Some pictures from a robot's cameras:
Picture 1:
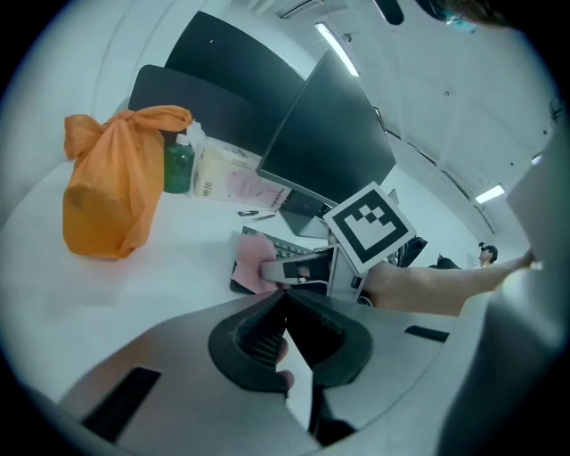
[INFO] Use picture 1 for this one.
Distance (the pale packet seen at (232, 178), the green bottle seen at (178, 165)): 124 millimetres
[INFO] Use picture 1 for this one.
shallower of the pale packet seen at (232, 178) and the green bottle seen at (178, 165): The green bottle
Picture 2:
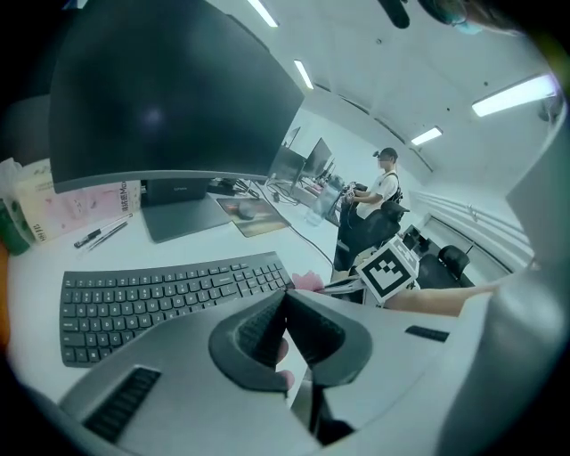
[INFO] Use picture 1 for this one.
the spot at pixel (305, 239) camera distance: 418 millimetres
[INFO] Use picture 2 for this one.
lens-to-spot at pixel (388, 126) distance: 3186 millimetres
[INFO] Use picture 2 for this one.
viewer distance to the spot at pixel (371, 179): 3809 millimetres
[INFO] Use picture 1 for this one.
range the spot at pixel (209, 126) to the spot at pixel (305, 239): 408 millimetres
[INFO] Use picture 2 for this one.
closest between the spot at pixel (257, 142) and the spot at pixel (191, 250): The spot at pixel (191, 250)
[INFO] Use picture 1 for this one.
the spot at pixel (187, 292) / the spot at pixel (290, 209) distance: 410 millimetres
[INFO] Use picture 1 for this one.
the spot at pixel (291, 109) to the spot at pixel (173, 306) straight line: 367 millimetres
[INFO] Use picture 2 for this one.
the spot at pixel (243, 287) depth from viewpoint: 224 millimetres
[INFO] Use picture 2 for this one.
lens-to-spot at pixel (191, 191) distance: 339 millimetres
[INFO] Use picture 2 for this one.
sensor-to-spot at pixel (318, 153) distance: 1109 millimetres
